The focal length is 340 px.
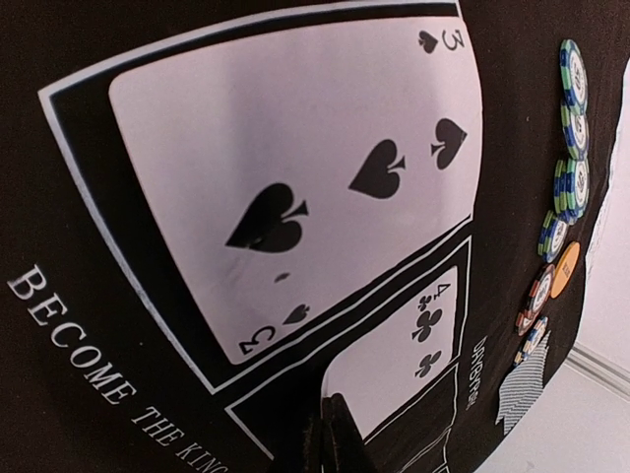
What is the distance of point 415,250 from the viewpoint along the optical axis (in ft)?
0.297

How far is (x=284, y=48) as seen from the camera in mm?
51

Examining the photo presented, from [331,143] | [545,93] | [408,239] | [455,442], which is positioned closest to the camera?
[331,143]

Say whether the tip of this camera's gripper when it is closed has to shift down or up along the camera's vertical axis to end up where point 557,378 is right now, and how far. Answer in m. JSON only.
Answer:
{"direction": "down", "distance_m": 0.187}

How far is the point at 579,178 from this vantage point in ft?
0.462

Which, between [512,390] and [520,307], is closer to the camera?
[520,307]

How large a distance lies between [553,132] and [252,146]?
0.148 meters

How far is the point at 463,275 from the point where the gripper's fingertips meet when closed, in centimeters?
6.7

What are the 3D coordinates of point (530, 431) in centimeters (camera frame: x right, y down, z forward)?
(31.9, 29.3, 37.2)

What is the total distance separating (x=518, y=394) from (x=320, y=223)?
0.984ft

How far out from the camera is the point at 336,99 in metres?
0.060

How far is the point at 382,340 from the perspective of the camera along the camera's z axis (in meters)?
0.098

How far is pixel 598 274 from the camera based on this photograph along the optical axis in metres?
0.367

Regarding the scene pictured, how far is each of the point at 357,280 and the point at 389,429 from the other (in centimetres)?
9.4

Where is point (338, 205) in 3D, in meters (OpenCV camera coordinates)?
(0.004, -0.006, 0.068)

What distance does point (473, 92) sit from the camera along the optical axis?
0.081 metres

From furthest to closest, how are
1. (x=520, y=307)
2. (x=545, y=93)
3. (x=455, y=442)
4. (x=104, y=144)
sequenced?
(x=455, y=442), (x=520, y=307), (x=545, y=93), (x=104, y=144)

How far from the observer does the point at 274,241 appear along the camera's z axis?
63mm

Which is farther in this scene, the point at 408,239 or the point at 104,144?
the point at 408,239

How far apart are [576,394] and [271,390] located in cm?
57.4

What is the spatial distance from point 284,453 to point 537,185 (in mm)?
149

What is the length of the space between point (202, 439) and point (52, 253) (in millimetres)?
60

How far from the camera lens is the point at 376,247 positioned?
8.0 cm

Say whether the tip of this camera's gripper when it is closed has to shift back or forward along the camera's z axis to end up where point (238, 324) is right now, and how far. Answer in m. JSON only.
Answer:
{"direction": "back", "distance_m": 0.029}

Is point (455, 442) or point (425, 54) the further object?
point (455, 442)

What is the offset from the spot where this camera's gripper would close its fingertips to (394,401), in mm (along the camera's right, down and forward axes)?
(30, 14, 28)

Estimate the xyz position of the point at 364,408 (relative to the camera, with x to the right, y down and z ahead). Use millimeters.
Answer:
(17, 62, 109)
